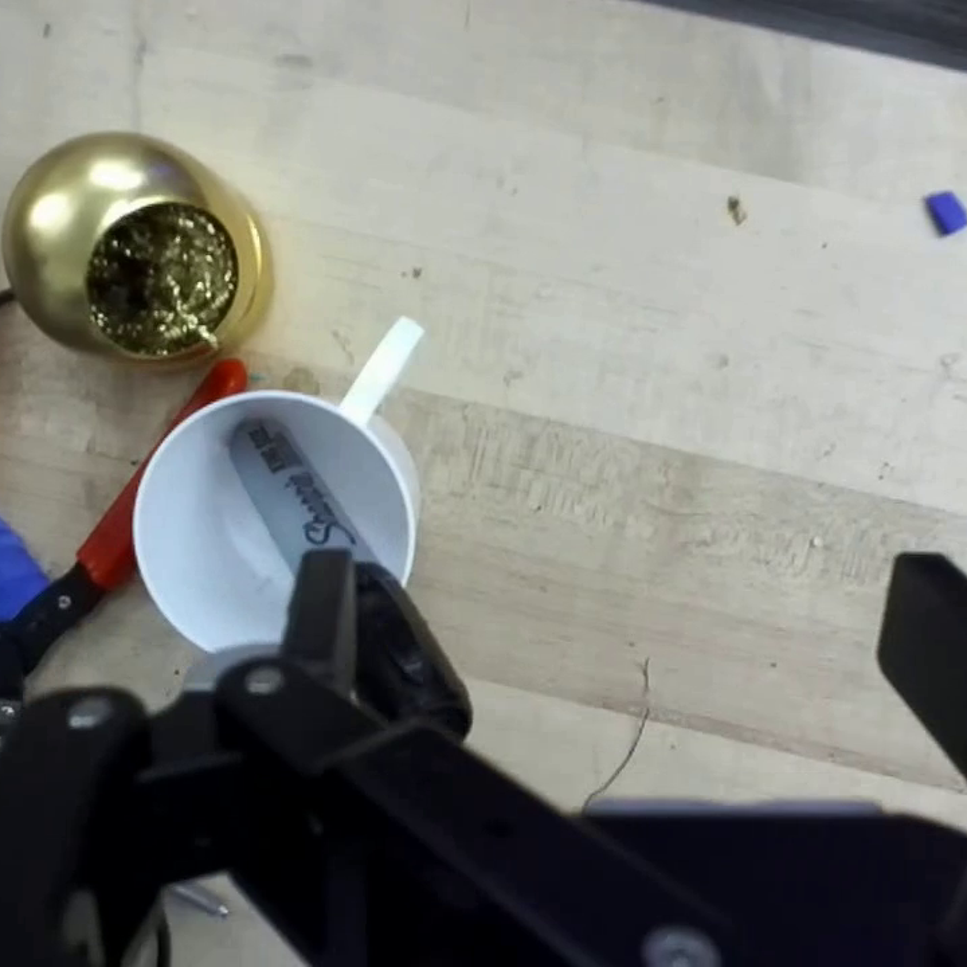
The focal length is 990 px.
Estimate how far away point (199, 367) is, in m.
0.33
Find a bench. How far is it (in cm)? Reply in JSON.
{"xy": [646, 297], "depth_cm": 32.2}
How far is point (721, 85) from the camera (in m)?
0.31
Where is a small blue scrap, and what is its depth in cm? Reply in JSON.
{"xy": [944, 214], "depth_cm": 31.3}
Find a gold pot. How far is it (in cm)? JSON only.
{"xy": [55, 255], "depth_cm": 26.4}
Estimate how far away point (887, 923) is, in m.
0.08
